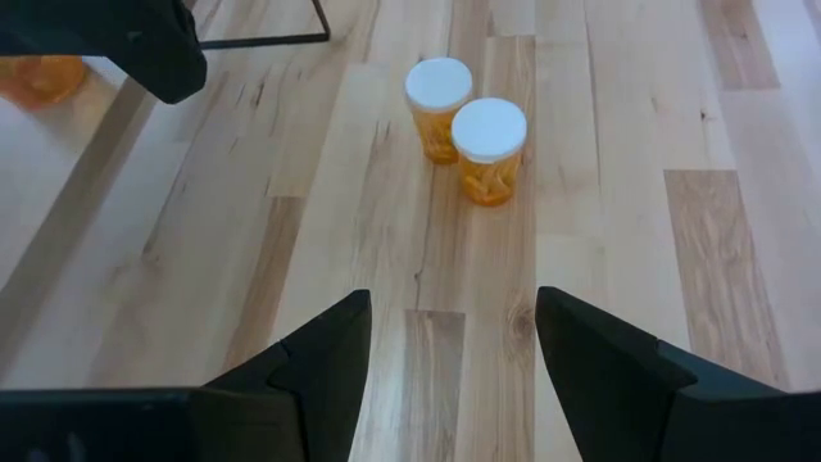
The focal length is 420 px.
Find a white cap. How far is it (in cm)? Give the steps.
Position in the image: (489, 128)
Edge pixels: (452, 130), (526, 130)
Size in the image = 526 - 452 = 74 px
Real size ≈ 4.4 cm
Distance = focal length × real size / size in the image = 420 × 4.4 / 74 = 25.0 cm
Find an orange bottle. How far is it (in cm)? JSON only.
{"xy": [41, 78], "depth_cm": 19.4}
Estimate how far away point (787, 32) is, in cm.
33.1
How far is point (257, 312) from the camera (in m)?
0.29
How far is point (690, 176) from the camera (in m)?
0.29
